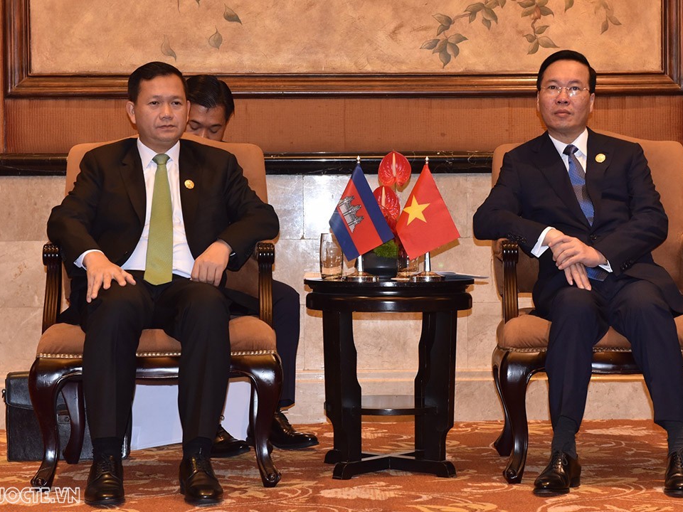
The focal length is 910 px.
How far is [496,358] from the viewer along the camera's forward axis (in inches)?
134

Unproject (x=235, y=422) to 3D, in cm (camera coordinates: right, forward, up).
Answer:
(-45, 387, -70)

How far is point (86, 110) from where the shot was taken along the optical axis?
4.71 m

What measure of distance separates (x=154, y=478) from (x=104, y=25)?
2450mm

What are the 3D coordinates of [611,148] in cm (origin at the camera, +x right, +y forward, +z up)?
(110, 368, 44)

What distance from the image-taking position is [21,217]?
15.3 ft

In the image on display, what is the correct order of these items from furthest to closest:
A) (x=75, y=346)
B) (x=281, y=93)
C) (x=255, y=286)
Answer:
(x=281, y=93), (x=255, y=286), (x=75, y=346)

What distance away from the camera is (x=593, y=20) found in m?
4.69

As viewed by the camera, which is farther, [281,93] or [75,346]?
[281,93]

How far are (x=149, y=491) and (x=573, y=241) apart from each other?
173 cm

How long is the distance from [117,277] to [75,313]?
322 mm

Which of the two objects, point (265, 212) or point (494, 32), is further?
point (494, 32)

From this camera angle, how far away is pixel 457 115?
4.70 meters

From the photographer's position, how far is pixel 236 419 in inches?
152

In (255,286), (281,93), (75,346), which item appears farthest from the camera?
(281,93)

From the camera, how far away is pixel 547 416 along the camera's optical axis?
4.67 metres

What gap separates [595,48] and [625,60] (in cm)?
17

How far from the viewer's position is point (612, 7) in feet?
15.4

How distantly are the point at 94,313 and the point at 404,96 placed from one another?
222cm

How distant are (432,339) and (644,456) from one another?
1027mm

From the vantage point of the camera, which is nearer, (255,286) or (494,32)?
(255,286)

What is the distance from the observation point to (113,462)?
9.77 ft

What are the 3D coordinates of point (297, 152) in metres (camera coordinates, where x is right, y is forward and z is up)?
(-0.22, 4.65, 0.52)
